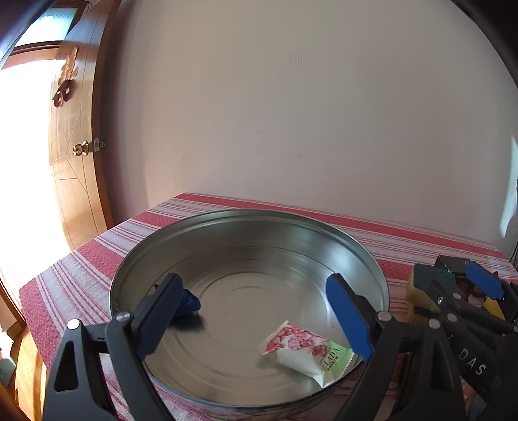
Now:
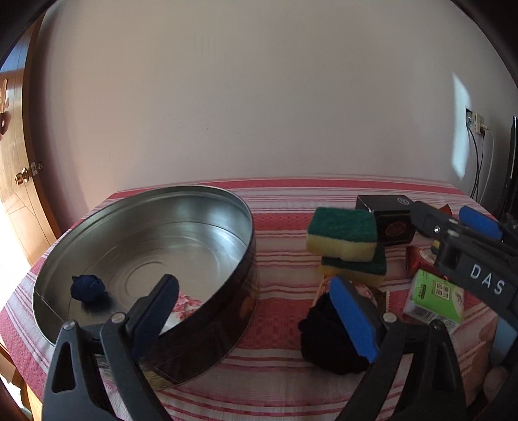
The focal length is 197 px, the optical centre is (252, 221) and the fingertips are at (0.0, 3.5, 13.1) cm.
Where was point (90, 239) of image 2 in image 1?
[181, 242]
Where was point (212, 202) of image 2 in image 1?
[325, 240]
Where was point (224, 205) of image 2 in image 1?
[338, 247]
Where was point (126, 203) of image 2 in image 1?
[229, 215]
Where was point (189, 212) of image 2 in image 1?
[298, 243]
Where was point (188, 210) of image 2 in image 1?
[297, 240]
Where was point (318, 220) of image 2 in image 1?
[418, 276]
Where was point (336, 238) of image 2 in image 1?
[432, 294]
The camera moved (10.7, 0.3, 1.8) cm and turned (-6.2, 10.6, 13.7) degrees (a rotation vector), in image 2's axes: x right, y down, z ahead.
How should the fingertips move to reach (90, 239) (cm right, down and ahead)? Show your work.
Match in image 1: (181, 242)
Lens distortion: too large to triangulate
Estimated depth ≈ 21.9 cm
Right of the camera ≈ -24.2 cm
Down from the camera ≈ 2.7 cm
From the fingertips = (right, down, depth) - fingertips = (-24.2, 2.7, 21.9) - (0.0, 3.5, 13.1) = (-24.2, -0.8, 8.8) cm
Between the fingers? no
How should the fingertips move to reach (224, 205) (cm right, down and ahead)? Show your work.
Match in image 1: (338, 247)
Lens distortion: too large to triangulate
Estimated depth ≈ 24.8 cm
Right of the camera = (x - centre x) · depth / focal length = (224 - 252) · 24.8 / 197 = -3.5 cm
Down from the camera = (y - centre y) · depth / focal length = (205 - 221) · 24.8 / 197 = -2.0 cm
From the fingertips = (right, down, depth) - fingertips = (-3.5, -2.0, 24.8) - (0.0, 3.5, 13.1) = (-3.5, -5.5, 11.7) cm
Between the fingers? no
